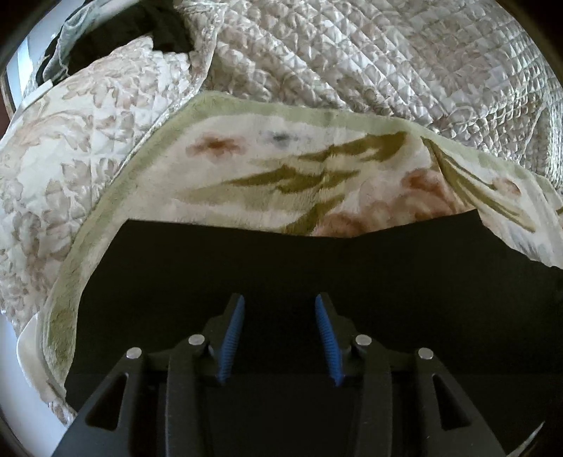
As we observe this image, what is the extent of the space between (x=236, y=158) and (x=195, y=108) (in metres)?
0.16

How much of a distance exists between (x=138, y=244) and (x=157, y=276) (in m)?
0.04

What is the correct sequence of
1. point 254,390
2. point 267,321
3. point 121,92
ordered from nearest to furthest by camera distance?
point 254,390
point 267,321
point 121,92

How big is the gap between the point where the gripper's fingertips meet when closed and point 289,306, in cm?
1.5

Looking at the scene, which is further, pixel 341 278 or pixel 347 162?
pixel 347 162

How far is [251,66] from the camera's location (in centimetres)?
29.1

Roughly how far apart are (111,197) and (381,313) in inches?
9.99

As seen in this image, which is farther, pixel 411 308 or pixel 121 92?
pixel 121 92

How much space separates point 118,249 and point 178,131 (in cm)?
18.3

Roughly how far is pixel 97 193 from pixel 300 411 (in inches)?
10.50

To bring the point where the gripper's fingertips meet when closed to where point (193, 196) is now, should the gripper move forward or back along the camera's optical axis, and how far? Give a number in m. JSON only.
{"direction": "forward", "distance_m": 0.047}

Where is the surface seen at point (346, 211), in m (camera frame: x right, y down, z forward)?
(0.059, -0.026, 0.180)

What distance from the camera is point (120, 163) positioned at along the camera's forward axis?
19.8 cm

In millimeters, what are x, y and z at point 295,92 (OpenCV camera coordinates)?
(31, -269, 323)

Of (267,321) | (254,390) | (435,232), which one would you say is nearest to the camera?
(254,390)

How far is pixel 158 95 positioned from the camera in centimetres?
23.0

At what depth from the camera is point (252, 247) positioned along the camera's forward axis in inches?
5.65

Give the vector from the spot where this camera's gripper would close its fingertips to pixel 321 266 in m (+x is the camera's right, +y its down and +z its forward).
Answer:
(0.027, -0.019, 0.003)

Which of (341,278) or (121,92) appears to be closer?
(341,278)

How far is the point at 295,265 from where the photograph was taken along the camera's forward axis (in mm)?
135

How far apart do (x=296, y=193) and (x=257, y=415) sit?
16.9 cm

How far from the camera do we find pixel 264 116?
28.3 cm

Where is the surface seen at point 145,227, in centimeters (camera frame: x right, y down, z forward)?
(-10.8, -1.2, 15.2)

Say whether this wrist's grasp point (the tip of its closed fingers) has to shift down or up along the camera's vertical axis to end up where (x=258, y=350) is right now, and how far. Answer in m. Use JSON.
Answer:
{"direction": "down", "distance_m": 0.022}

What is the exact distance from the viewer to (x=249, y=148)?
0.23 meters

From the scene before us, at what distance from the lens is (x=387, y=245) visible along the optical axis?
0.14m

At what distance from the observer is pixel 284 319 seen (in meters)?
0.11
